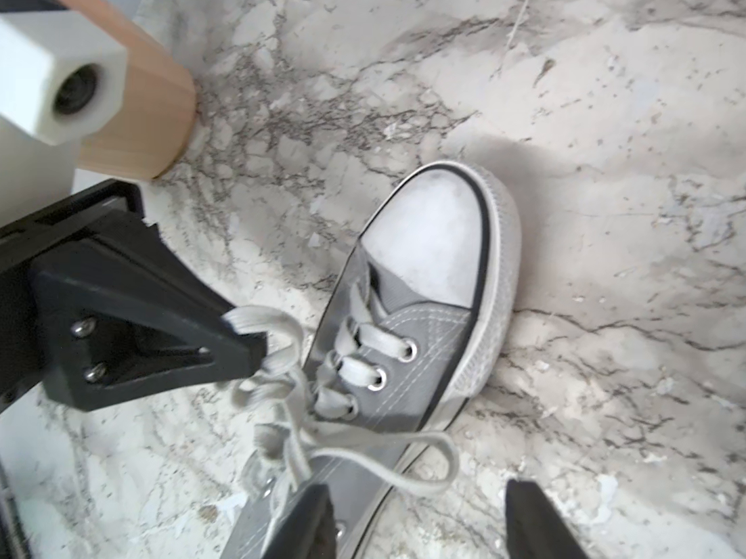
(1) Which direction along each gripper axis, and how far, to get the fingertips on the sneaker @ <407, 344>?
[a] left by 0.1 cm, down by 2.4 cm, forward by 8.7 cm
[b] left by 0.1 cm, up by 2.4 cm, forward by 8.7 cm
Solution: [a]
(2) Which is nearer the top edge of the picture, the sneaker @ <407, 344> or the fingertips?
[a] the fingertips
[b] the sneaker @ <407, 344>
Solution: [b]
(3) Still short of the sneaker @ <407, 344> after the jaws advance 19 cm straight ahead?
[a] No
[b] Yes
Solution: [a]
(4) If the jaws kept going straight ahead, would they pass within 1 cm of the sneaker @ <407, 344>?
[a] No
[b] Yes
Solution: [a]
